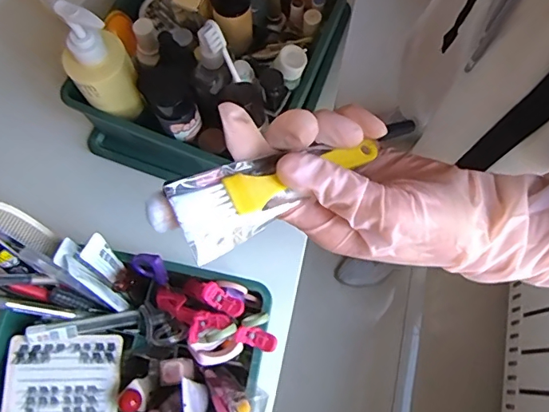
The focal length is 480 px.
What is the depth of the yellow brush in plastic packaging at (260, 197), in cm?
24.4
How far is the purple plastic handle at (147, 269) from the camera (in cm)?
42.5
